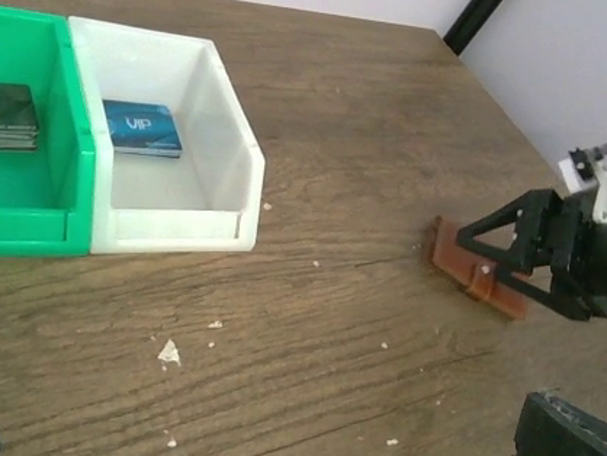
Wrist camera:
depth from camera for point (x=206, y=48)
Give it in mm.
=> 469 millimeters.
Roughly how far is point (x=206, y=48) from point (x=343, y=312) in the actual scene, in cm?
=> 24.5 centimeters.
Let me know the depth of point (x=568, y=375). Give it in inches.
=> 21.2 inches.
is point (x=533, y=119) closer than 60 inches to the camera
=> Yes.
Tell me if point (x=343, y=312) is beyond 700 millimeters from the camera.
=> No.
